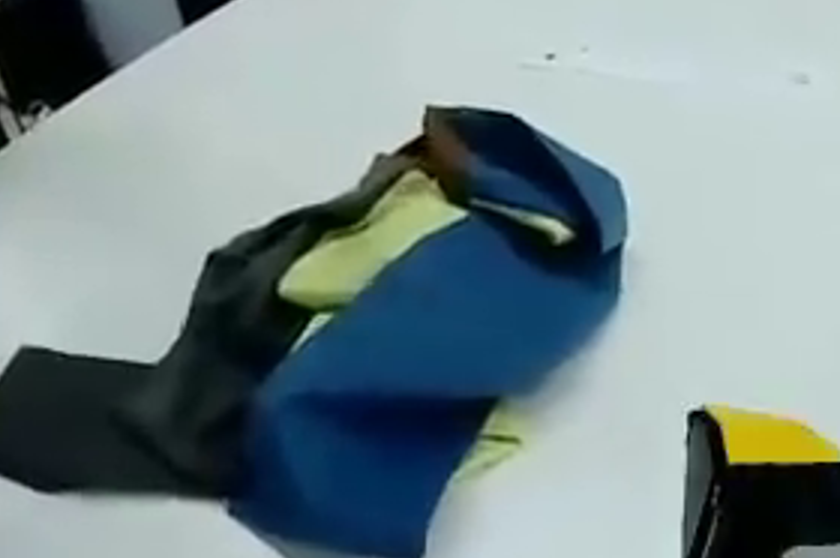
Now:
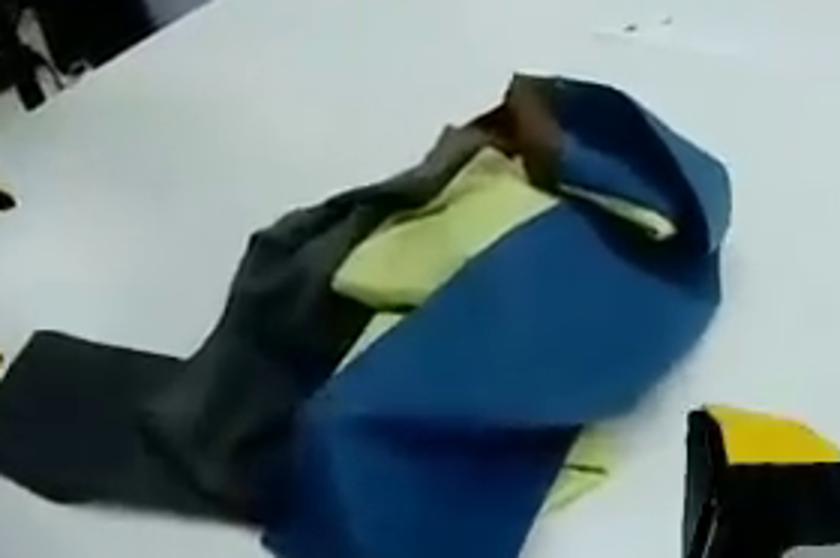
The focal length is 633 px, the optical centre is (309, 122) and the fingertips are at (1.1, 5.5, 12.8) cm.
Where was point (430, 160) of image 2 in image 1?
[363, 184]
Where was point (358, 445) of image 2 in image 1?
[306, 424]
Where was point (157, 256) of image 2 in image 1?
[119, 273]
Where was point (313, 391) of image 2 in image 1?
[263, 380]
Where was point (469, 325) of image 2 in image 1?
[392, 319]
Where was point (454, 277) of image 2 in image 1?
[377, 279]
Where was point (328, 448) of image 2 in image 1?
[279, 428]
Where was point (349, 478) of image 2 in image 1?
[298, 451]
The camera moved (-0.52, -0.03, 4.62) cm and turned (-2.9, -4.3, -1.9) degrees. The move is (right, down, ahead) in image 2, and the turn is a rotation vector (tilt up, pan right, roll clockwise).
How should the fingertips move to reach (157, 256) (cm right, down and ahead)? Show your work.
Same point in image 1: (119, 273)
Lens distortion: too large to triangulate
Depth by eye: about 36.0 cm
Right of the camera: about -9.0 cm
Down from the camera: about 7.9 cm
Offset = (right, down, depth) - fingertips = (-9.0, 7.9, 36.0) - (1.1, 5.5, 12.8) = (-10.1, 2.4, 23.2) cm
Between the fingers? no
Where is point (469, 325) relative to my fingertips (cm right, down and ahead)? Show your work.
Same point in image 1: (392, 319)
Lens distortion: too large to triangulate
Depth by eye: about 20.3 cm
Right of the camera: about 5.4 cm
Down from the camera: about 6.9 cm
Offset = (right, down, depth) - fingertips = (5.4, 6.9, 20.3) - (1.1, 5.5, 12.8) = (4.3, 1.4, 7.5) cm
Between the fingers? no
